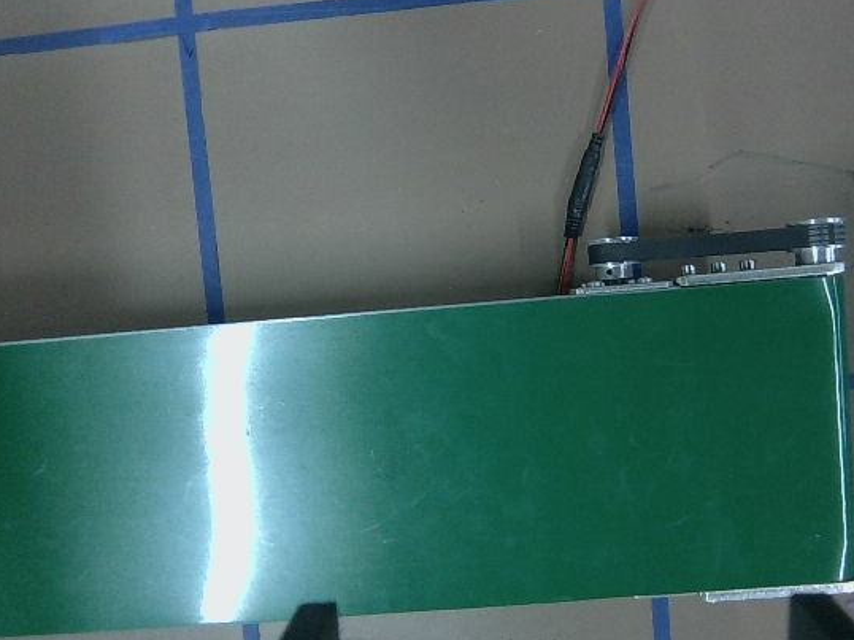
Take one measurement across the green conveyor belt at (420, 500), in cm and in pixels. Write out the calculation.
Actual span ≈ 15.1 cm
Opposite edges: (408, 312), (427, 610)
Span in pixels = √((427 − 408)² + (610 − 312)²) = 299 px
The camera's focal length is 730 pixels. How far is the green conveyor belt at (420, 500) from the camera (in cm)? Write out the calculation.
Distance = focal length × actual span ÷ span in pixels = 730 × 15.1 ÷ 299 = 36.9 cm
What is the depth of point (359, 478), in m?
0.37
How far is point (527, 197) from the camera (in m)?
0.42
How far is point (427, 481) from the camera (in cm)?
36.8
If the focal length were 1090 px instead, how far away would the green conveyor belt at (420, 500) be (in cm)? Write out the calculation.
Distance = focal length × actual span ÷ span in pixels = 1090 × 15.1 ÷ 299 = 55.0 cm
